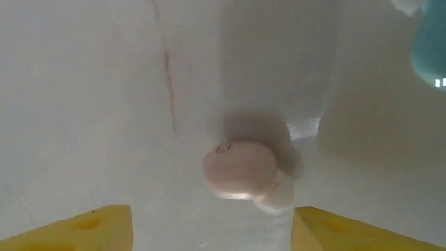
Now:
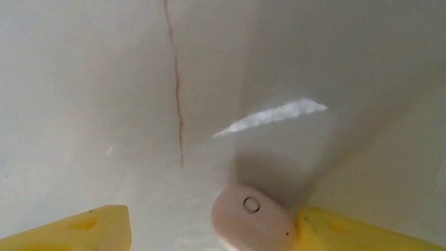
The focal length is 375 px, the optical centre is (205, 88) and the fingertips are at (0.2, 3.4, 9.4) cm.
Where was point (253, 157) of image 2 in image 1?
[235, 112]
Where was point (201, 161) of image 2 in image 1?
[191, 123]
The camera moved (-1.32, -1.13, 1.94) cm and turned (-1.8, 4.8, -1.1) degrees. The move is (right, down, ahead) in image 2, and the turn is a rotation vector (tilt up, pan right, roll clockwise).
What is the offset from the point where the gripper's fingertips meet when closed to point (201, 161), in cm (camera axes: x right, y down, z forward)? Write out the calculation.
Match in image 1: (191, 123)
Lens distortion: small
With the camera's turn undone = (191, 123) rotated by (1.8, -4.8, 1.1) degrees = (159, 111)
Shift in y = 111 - 161 = -50 px
Pixels from centre = 111 - 88 = 23 px
Depth = (focal length * move down - pixels from centre * move ahead) / shift = (375 * (-1.13) - 23 * 1.94) / (-50) = (-423.75 - 44.62) / (-50) = -468.37 / (-50) = 9.4 cm
Right of the camera = (x - centre x) * depth / focal length = (201 - 205) * 9.4 / 375 = -0.1 cm
Down from the camera = (y - centre y) * depth / focal length = (161 - 88) * 9.4 / 375 = 1.8 cm
Offset = (right, down, depth) - fingertips = (-0.1, 1.8, 9.4) - (0.2, 3.4, 9.4) = (-0.3, -1.6, 0.0) cm
Is that point where the fingertips would close? maybe
